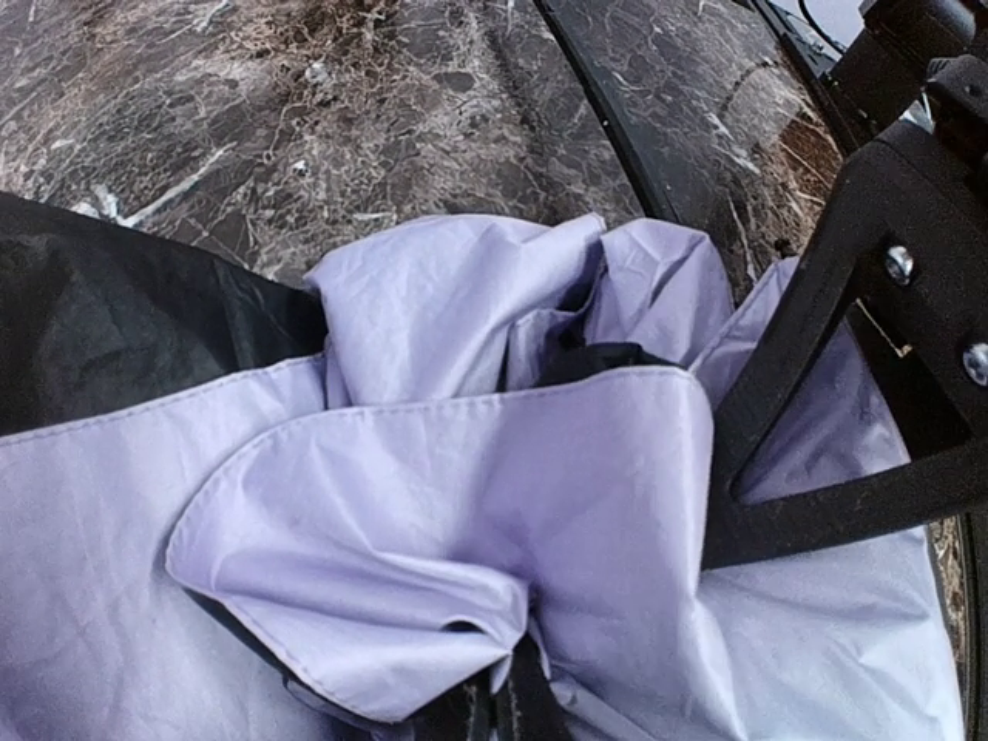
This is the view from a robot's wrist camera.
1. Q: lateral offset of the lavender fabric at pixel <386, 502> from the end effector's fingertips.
Left by 2.0 cm.
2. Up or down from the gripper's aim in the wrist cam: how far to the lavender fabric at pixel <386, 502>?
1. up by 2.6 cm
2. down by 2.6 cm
1
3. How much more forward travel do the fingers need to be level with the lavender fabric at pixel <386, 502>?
1.4 cm.
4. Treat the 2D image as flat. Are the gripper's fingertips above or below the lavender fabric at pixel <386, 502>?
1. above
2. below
2
